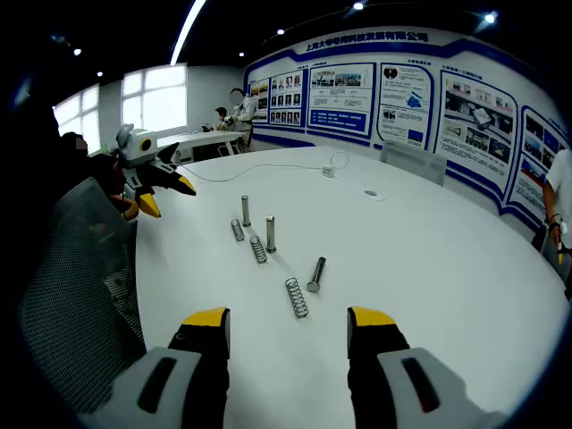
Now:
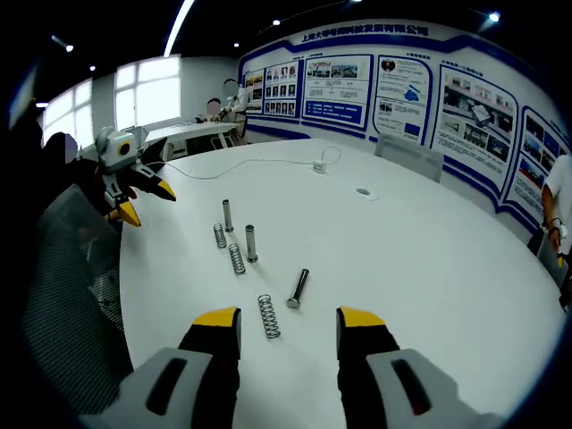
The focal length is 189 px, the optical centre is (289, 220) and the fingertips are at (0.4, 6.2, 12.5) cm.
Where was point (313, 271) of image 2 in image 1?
[329, 260]
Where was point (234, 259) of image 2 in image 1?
[255, 249]
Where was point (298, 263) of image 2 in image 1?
[314, 253]
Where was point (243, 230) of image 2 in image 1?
[264, 222]
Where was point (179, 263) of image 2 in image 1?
[197, 254]
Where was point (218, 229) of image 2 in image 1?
[235, 224]
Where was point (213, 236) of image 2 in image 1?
[230, 231]
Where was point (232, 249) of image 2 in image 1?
[253, 241]
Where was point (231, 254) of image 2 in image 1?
[252, 245]
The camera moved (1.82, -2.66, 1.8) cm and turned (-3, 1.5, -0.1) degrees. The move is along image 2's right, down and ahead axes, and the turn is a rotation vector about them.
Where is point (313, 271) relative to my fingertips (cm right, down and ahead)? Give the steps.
Match in image 1: (329, 260)
Lens distortion: small
Corrected for the turn = (329, 260) rotated by (3, -1.5, 0.1) degrees = (323, 250)
Disparity in y = 250 - 271 = -21 px
Pixels from centre = 250 - 220 = 30 px
Depth = (focal length * move down - pixels from centre * move ahead) / disparity = (189 * (-2.66) - 30 * 1.8) / (-21) = (-502.74 - 54) / (-21) = -556.74 / (-21) = 26.5 cm
Right of the camera ≈ 3.5 cm
Down from the camera ≈ 7.4 cm
Offset = (right, down, depth) - fingertips = (3.5, 7.4, 26.5) - (0.4, 6.2, 12.5) = (3.1, 1.2, 14.0) cm
Would the fingertips close on that exact spot? no
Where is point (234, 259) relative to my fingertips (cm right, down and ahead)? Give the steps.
Match in image 1: (255, 249)
Lens distortion: too large to triangulate
Depth ≈ 26.2 cm
Right of the camera ≈ -8.0 cm
Down from the camera ≈ 5.7 cm
Offset = (right, down, depth) - fingertips = (-8.0, 5.7, 26.2) - (0.4, 6.2, 12.5) = (-8.4, -0.5, 13.7) cm
Would the fingertips close on that exact spot? no
